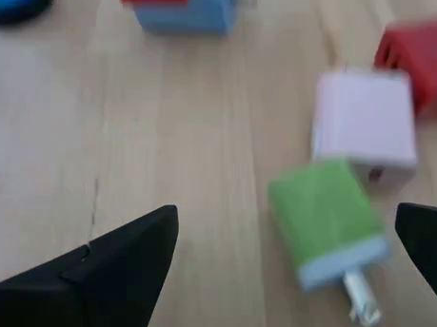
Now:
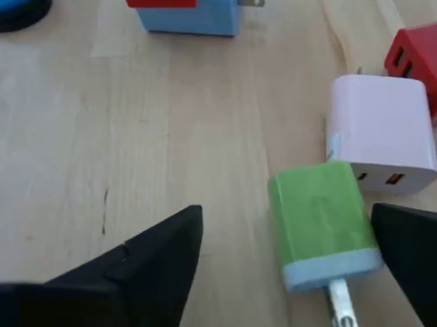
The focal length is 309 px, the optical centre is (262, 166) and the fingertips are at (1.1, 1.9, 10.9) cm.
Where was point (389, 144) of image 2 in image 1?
[369, 139]
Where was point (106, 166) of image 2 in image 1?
[97, 165]
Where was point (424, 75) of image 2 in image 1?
[410, 73]
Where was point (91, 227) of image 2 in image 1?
[82, 225]
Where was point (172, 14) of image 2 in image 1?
[165, 13]
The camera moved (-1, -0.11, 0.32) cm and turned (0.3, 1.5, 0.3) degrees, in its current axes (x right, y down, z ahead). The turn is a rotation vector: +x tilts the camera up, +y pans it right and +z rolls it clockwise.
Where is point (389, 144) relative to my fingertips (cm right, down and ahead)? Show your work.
Same point in image 1: (369, 139)
Lens distortion: small
Corrected for the turn = (369, 139) rotated by (-0.3, -1.5, -0.3) degrees = (360, 140)
Shift in x = 360 - 389 = -29 px
Pixels from centre = 360 - 262 = 98 px
Depth = (focal length × move right - pixels from centre × move ahead) / shift = (309 × (-1) - 98 × 0.32) / (-29) = (-309 - 31.36) / (-29) = -340.36 / (-29) = 11.7 cm
Right of the camera = (x - centre x) × depth / focal length = (389 - 262) × 11.7 / 309 = 4.8 cm
Down from the camera = (y - centre y) × depth / focal length = (144 - 166) × 11.7 / 309 = -0.8 cm
From the fingertips = (right, down, depth) - fingertips = (4.8, -0.8, 11.7) - (1.1, 1.9, 10.9) = (3.7, -2.7, 0.8) cm
Between the fingers? no
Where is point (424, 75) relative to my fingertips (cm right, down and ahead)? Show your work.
Same point in image 1: (410, 73)
Lens distortion: small
Corrected for the turn = (410, 73) rotated by (-0.3, -1.5, -0.3) degrees = (399, 75)
Shift in x = 399 - 424 = -25 px
Pixels from centre = 399 - 262 = 137 px
Depth = (focal length × move right - pixels from centre × move ahead) / shift = (309 × (-1) - 137 × 0.32) / (-25) = (-309 - 43.84) / (-25) = -352.84 / (-25) = 14.1 cm
Right of the camera = (x - centre x) × depth / focal length = (424 - 262) × 14.1 / 309 = 7.4 cm
Down from the camera = (y - centre y) × depth / focal length = (75 - 166) × 14.1 / 309 = -4.2 cm
From the fingertips = (right, down, depth) - fingertips = (7.4, -4.2, 14.1) - (1.1, 1.9, 10.9) = (6.3, -6.1, 3.2) cm
Between the fingers? no
